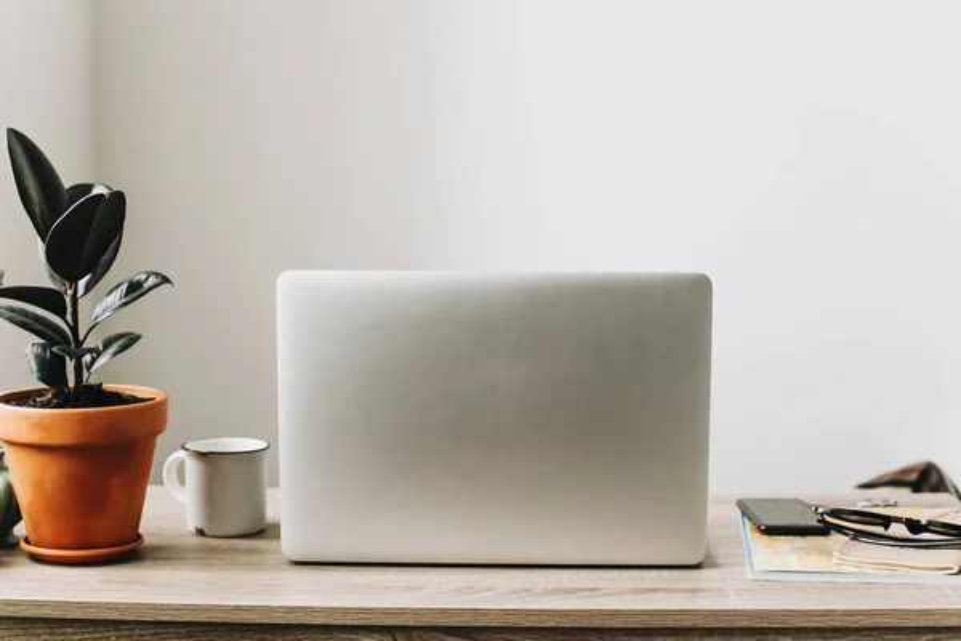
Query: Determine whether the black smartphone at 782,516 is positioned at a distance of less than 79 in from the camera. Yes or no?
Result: Yes
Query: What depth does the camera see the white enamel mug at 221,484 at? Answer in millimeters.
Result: 1231 mm or so.
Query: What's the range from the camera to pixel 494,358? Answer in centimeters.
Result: Approximately 113.3 cm.
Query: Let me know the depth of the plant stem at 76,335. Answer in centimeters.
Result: The depth is 117.0 cm.
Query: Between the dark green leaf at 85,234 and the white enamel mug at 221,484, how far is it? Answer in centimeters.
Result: Best guess: 23.8 cm.
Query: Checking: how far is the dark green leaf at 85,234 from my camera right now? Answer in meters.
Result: The depth is 1.141 m.
